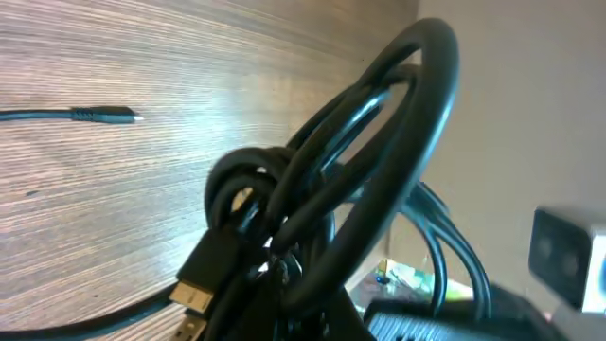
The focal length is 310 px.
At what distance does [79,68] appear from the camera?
0.242m

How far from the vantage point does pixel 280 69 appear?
0.420 metres

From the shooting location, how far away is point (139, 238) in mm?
309

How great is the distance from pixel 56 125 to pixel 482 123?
78.6 centimetres

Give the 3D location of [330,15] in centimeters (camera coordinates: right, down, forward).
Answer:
(4.3, -24.7, 48.4)

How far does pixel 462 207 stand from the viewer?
0.782m

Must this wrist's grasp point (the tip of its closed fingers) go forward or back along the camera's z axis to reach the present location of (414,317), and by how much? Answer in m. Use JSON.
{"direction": "forward", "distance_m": 0.056}

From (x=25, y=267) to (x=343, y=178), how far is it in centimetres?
28.9

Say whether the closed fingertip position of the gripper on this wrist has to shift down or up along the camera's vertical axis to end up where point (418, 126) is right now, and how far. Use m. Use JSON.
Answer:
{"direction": "up", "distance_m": 0.043}

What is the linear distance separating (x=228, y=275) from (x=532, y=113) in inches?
30.91

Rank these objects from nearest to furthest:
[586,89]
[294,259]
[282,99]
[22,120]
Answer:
[294,259]
[22,120]
[282,99]
[586,89]

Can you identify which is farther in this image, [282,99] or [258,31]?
[282,99]

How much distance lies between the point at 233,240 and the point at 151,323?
311 millimetres

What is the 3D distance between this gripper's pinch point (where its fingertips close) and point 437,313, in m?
0.097

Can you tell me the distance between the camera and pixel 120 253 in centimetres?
29.6

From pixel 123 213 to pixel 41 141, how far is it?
0.091m

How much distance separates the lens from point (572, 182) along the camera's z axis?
2.111 feet

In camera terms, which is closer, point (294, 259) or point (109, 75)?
point (294, 259)

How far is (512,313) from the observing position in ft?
0.516

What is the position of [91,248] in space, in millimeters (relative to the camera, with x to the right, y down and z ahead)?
(-192, 70, 275)

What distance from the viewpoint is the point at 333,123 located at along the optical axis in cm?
9.6

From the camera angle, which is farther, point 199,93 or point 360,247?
point 199,93

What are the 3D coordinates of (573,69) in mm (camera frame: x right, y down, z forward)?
(544, -205, 612)

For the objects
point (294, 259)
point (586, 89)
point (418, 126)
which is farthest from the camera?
point (586, 89)

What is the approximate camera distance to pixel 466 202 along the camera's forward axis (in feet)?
2.536

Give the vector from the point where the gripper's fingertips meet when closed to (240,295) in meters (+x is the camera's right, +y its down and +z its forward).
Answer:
(-0.019, 0.005, 0.001)

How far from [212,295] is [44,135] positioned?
0.230m
